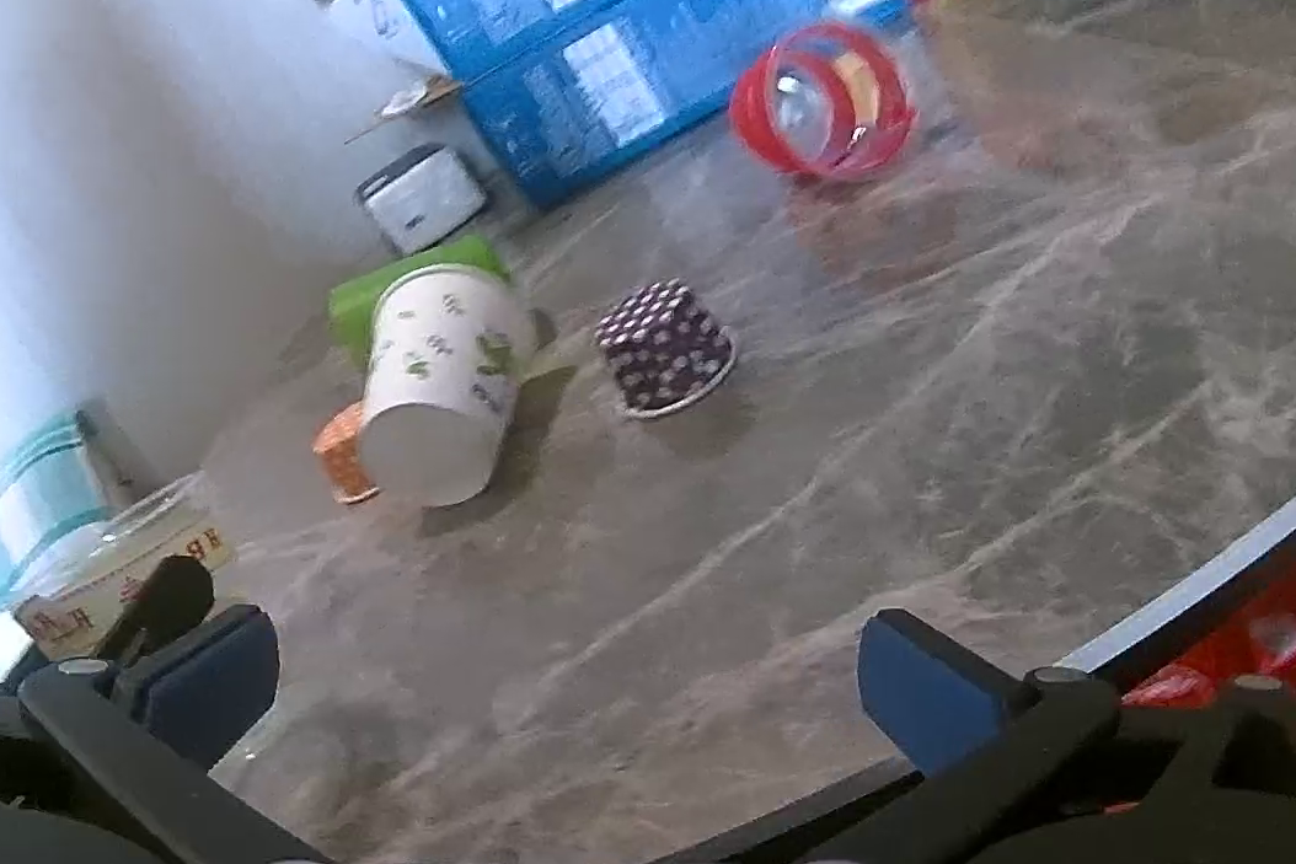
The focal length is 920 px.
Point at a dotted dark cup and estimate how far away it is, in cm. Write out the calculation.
Location: (659, 348)
Endpoints: (630, 295), (696, 404)
Span in pixels = √((696 - 630)² + (404 - 295)²) = 127 px
Physical span ≈ 4.7 cm
Distance from the camera = focal length × physical span / span in pixels = 920 × 4.7 / 127 = 34.0 cm
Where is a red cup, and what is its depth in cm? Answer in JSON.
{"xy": [821, 102], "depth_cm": 37.6}
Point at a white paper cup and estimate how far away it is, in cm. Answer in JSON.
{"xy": [438, 382], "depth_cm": 33.6}
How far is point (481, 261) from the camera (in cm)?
43.2
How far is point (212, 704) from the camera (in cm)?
10.8
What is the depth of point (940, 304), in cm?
28.1
